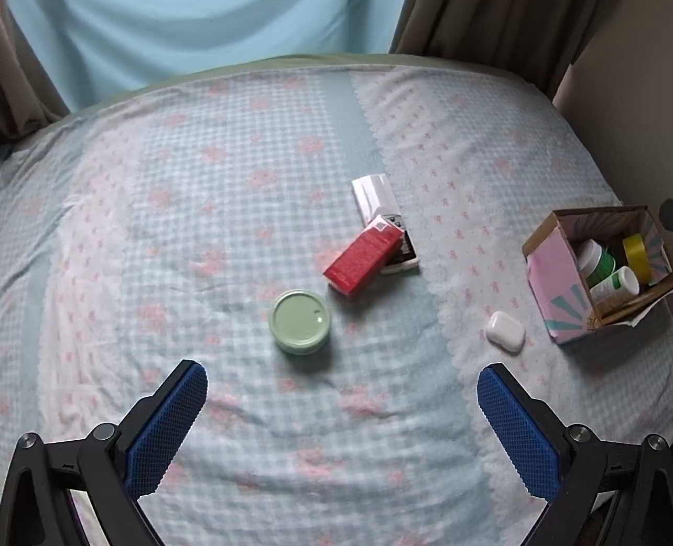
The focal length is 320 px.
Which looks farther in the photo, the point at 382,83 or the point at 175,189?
the point at 382,83

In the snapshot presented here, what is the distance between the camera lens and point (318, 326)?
35.1cm

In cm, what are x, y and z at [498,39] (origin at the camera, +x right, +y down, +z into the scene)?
(48.4, -70.8, 69.3)

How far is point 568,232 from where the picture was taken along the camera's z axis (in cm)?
41.5

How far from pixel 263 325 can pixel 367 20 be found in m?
0.962

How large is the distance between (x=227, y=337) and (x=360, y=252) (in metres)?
0.193

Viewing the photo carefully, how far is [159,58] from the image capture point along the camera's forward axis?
0.722 meters

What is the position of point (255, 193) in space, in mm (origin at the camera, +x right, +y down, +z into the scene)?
(-123, -120, 469)

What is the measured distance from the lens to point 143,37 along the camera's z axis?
0.638 meters

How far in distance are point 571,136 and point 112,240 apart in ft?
3.331

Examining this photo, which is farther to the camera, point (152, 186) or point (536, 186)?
point (536, 186)

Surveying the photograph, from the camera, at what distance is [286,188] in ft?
1.567

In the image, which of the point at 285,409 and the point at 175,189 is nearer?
the point at 285,409

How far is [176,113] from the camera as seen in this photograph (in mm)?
550

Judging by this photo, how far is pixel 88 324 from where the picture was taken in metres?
0.360

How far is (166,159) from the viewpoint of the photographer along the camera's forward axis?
1.620 ft

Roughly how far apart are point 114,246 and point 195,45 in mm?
723

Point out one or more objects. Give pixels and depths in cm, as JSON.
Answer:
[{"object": "cardboard box", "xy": [558, 277], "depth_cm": 36.8}, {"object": "white remote", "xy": [374, 196], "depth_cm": 46.1}, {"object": "white earbud case", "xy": [505, 331], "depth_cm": 38.5}, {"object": "red box", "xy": [363, 256], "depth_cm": 38.5}, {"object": "pale green jar", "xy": [300, 322], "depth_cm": 35.1}, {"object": "bed", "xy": [218, 199], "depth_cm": 46.0}]
